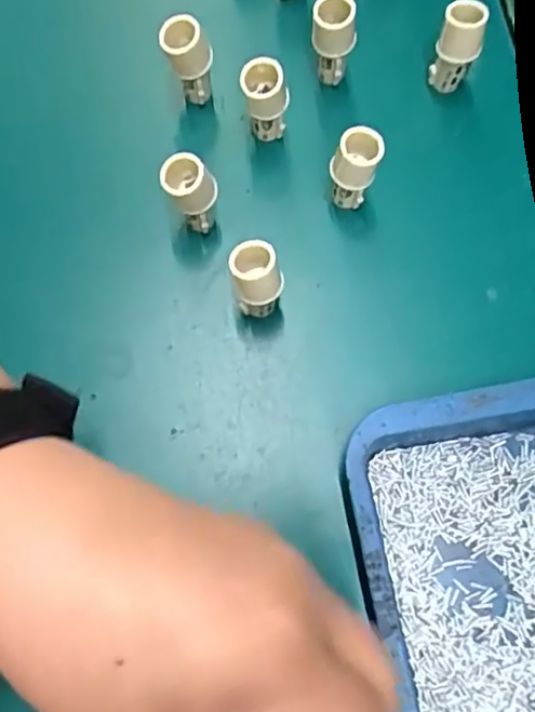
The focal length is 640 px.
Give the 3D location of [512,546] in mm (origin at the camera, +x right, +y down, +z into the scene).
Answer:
(99, 77, 259)

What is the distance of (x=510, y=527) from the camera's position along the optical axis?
260mm

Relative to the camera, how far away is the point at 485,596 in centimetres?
25.5

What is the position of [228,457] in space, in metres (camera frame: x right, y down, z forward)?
(-0.016, 0.043, 0.271)

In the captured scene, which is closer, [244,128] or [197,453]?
[197,453]

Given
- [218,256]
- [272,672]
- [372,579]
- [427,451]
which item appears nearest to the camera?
[272,672]

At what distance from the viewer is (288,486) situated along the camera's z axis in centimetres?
26.9

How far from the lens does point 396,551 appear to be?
0.834ft

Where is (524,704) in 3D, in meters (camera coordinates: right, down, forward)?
(0.096, 0.131, 0.240)

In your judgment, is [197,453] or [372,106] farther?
[372,106]

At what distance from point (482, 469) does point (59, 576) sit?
17.7cm

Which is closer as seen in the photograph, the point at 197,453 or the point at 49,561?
the point at 49,561

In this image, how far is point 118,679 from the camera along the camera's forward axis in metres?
0.16

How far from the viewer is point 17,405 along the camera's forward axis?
0.20m

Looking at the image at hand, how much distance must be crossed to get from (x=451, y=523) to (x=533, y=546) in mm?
33

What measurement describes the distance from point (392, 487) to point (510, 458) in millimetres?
53

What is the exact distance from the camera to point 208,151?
1.071 ft

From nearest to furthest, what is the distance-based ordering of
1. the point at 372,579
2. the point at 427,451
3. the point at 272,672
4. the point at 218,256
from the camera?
the point at 272,672 → the point at 372,579 → the point at 427,451 → the point at 218,256

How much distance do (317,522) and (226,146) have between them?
18.8cm

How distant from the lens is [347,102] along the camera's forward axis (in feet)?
1.05

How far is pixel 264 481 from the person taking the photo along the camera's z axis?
0.27 meters

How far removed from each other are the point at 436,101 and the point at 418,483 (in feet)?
0.64

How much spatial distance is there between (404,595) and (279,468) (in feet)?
0.23
